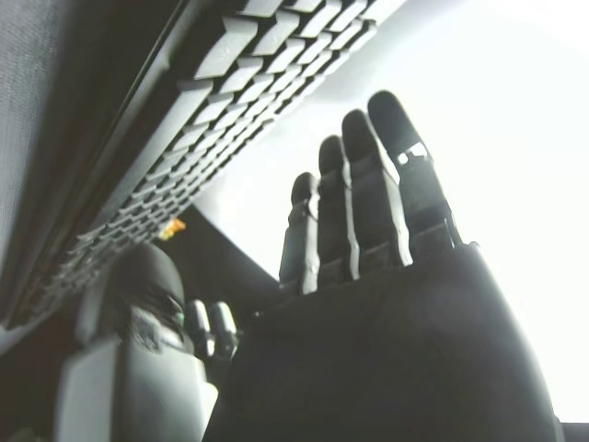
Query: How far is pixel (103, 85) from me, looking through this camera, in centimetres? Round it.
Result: 10
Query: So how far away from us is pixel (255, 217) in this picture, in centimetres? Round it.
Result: 54
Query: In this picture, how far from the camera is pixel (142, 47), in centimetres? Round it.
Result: 8
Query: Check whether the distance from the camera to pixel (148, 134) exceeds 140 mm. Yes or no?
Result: no
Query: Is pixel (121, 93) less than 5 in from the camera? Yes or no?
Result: yes
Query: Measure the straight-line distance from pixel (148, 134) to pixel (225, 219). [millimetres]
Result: 452
